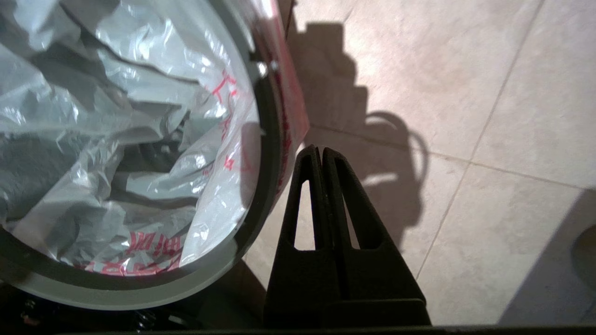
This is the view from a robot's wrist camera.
please estimate depth for the spot at 416,151
approximately 44.3 cm
Order the spot at 571,64 and the spot at 44,227 by distance to the camera: which is closest?
the spot at 44,227
Taking depth into account, what's the distance between the spot at 543,145 and the spot at 571,64?
approximately 10.9 cm
